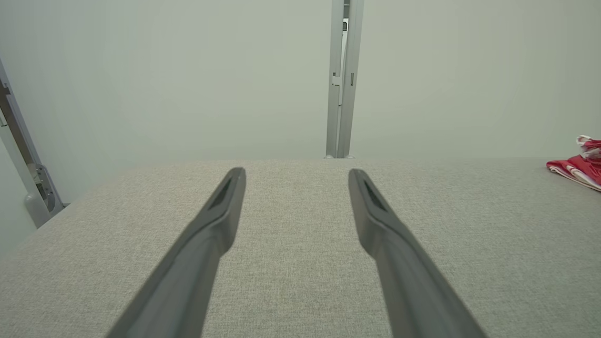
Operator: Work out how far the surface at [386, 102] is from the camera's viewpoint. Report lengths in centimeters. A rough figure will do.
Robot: Approximately 80 cm
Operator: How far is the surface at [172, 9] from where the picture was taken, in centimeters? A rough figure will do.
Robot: Approximately 65 cm
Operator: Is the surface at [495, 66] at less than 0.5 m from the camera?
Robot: No
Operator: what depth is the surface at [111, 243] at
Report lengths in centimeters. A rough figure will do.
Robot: Approximately 30 cm
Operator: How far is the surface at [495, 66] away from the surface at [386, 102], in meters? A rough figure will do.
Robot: Approximately 0.33 m
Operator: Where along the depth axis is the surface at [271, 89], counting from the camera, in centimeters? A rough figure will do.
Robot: Approximately 76 cm
